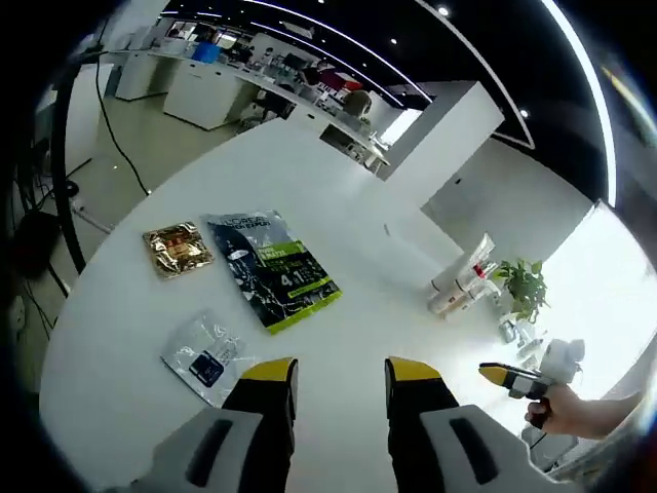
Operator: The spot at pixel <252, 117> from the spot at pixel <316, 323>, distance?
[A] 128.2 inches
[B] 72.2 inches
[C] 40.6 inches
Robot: A
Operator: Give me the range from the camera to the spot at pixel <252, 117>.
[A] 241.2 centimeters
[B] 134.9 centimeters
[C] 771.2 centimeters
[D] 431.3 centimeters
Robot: A
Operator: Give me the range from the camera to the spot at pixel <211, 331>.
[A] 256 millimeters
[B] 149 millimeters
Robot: B
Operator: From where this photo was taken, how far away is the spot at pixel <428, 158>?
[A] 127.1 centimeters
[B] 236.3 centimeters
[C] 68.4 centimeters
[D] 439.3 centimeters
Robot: B
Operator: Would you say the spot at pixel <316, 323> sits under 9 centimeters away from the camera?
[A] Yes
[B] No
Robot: B
